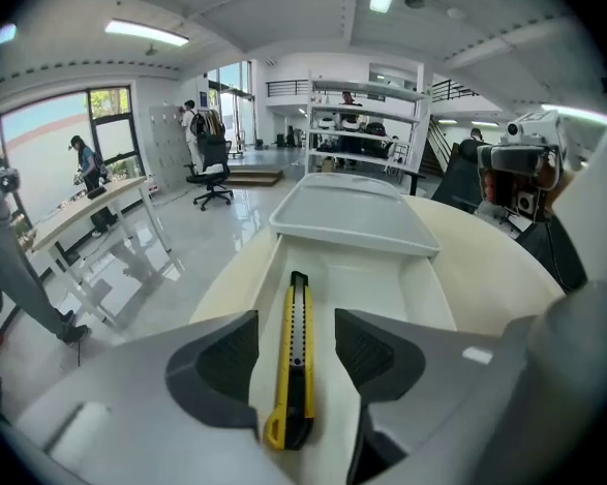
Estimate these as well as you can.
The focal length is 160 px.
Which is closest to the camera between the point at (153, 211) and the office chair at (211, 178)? point at (153, 211)
